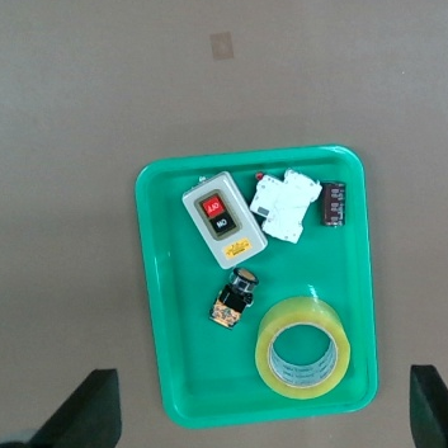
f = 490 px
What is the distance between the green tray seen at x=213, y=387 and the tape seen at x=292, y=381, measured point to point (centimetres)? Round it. It comes to 11 cm.
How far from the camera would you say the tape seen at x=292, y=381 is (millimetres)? Around 586 mm.
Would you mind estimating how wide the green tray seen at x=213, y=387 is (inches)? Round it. 10 in wide.
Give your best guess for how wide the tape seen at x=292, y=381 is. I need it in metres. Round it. Around 0.11 m across.
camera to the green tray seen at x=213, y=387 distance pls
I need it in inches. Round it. About 25 in.
